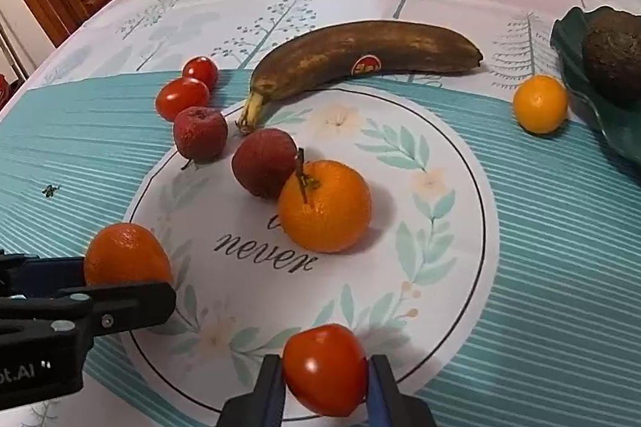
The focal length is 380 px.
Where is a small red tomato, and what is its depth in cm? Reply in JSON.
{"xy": [326, 370], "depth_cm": 10.7}
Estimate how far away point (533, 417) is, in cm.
12.2
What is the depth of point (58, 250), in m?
0.21
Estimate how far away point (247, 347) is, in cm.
15.7
